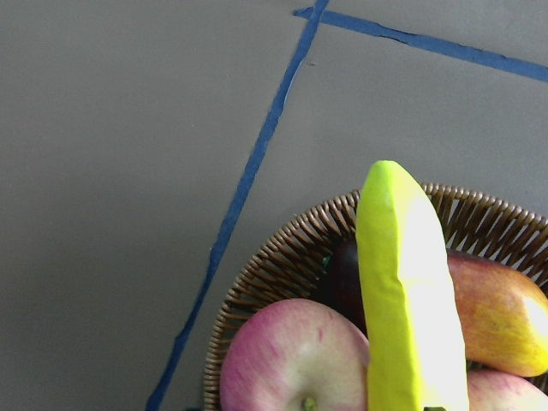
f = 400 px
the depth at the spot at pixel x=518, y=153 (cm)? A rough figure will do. About 26 cm.
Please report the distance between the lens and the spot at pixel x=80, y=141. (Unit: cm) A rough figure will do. It's roughly 32 cm from the lens.
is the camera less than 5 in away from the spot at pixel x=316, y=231 no
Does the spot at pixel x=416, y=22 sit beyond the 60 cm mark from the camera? no
